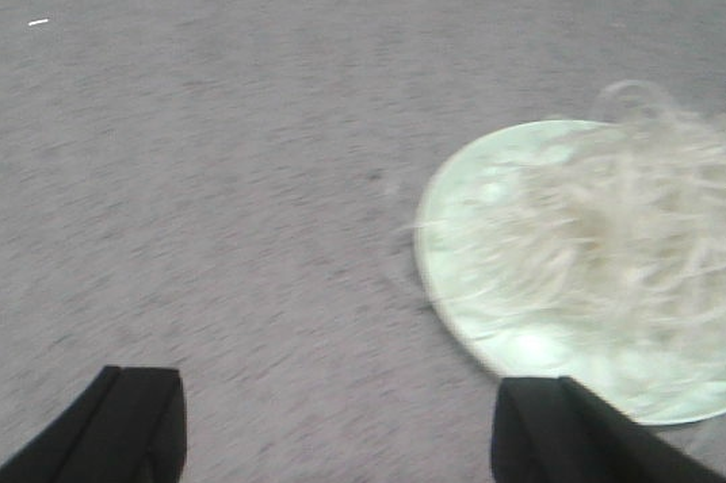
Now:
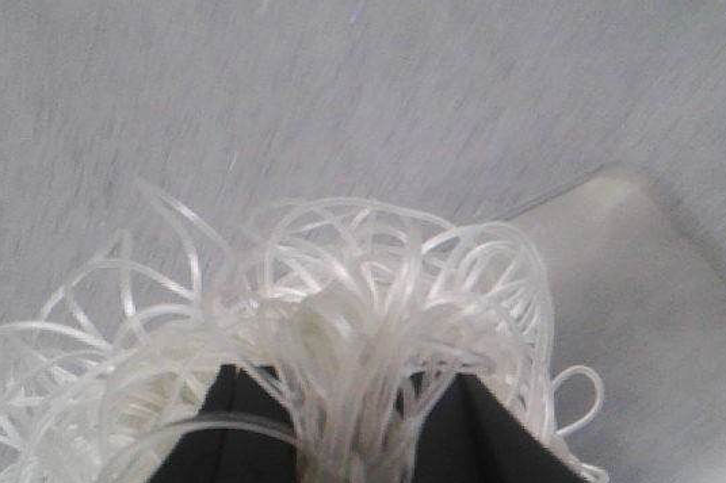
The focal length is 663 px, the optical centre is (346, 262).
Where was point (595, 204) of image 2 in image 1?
out of view
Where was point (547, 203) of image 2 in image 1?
out of view
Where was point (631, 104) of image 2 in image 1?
out of view
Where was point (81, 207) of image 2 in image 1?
[505, 30]
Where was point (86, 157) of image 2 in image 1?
[510, 5]
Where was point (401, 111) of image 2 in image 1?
out of view
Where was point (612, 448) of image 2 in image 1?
out of view
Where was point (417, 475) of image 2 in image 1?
on the gripper
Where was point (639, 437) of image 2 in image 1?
out of view
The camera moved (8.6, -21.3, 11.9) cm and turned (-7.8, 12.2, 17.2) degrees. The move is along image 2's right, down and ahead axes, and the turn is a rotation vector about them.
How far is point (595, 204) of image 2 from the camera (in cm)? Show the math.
Same point in image 1: out of view, so can't triangulate
Depth ≈ 30.4 cm
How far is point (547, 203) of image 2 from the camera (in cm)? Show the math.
Same point in image 1: out of view, so can't triangulate
Depth ≈ 30.3 cm
